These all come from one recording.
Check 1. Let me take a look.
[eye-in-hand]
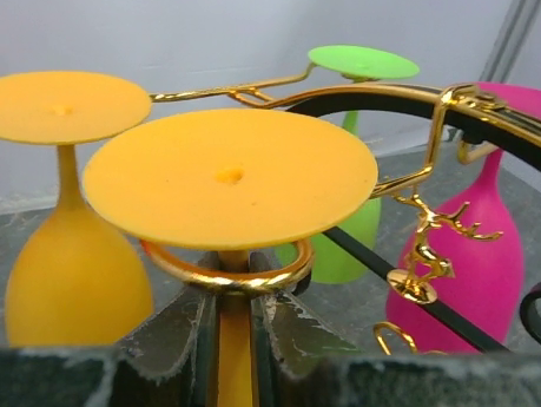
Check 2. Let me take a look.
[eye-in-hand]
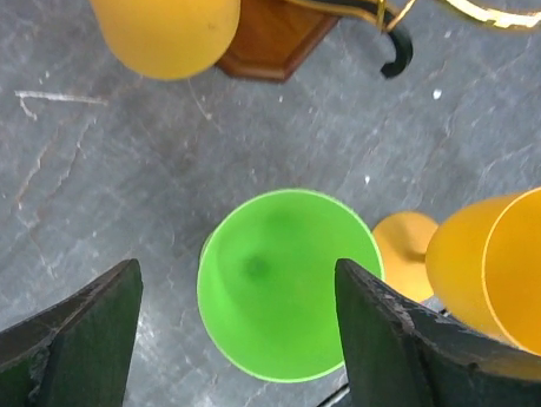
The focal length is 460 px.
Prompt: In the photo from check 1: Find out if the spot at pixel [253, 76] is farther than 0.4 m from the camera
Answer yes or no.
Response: Yes

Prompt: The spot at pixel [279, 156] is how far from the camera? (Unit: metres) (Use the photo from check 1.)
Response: 0.125 m

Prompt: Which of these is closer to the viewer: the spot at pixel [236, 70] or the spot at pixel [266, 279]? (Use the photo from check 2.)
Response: The spot at pixel [266, 279]

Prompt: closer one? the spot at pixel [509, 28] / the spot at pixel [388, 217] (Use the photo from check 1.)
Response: The spot at pixel [388, 217]

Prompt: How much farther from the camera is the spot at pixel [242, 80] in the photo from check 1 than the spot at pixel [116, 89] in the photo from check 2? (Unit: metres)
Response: 0.205 m

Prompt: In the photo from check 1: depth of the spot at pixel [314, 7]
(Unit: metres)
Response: 0.551 m

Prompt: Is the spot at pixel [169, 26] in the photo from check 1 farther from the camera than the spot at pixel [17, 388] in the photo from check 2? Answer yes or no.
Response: Yes

